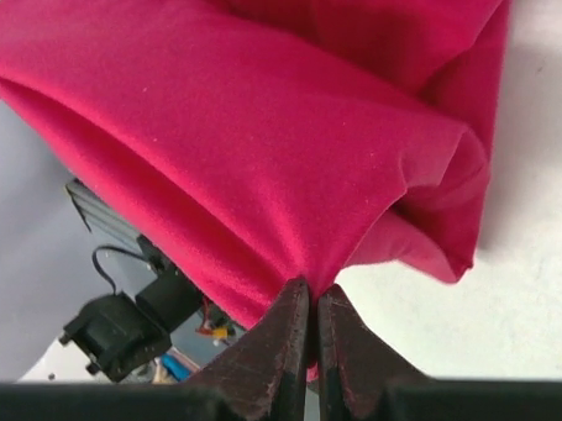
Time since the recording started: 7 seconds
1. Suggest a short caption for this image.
Gripper handling pinkish-red fabric
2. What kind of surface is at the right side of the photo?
A plain, off-white surface
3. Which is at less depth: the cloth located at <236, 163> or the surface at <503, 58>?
cloth located at <236, 163>
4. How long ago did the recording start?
7 seconds
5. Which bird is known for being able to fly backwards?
The hummingbird
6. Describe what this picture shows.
A dark two-fingered gripper is at a fold of bright pinkish-red fabric that lies partly over a pale surface, with black equipment visible at the lower left.
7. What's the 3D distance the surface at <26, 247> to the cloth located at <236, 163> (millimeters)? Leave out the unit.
805
